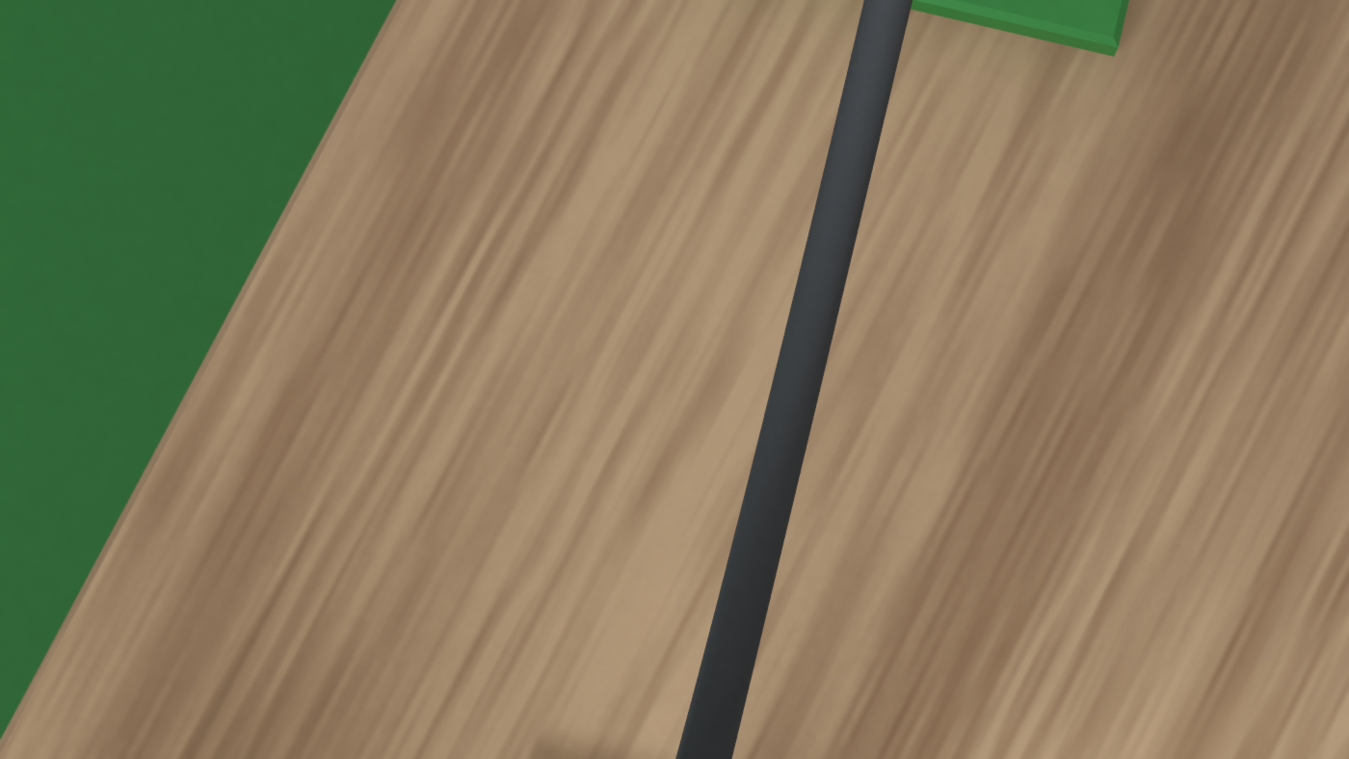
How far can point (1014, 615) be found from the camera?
1086 mm

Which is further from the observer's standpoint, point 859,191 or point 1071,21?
point 1071,21

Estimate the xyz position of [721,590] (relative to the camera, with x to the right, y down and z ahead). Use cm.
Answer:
(1.0, 4.4, 85.8)

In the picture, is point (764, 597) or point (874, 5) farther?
point (874, 5)

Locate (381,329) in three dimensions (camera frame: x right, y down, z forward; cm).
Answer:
(-7.7, -1.3, 109.7)

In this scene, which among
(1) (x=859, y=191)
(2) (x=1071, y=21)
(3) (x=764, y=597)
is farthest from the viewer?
(2) (x=1071, y=21)

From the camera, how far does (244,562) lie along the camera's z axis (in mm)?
1088

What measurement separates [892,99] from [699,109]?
5.2 centimetres

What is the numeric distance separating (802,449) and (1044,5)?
240 millimetres

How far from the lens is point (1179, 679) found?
1.083 m

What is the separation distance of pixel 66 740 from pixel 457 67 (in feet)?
0.671

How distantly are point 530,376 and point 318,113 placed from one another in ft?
3.189

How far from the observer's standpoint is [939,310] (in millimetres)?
1097

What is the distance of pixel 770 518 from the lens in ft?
2.868

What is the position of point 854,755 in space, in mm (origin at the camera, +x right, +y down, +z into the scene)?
(47, 98, 1081)

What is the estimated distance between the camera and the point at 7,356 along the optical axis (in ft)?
6.666

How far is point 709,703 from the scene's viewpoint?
813 millimetres

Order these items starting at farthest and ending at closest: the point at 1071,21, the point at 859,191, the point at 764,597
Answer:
the point at 1071,21, the point at 859,191, the point at 764,597

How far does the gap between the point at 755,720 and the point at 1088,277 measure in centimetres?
14.6

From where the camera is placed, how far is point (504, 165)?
1103mm

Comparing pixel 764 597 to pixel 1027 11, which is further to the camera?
pixel 1027 11

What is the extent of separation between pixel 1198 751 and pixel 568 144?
0.753 ft

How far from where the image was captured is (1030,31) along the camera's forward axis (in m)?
1.099
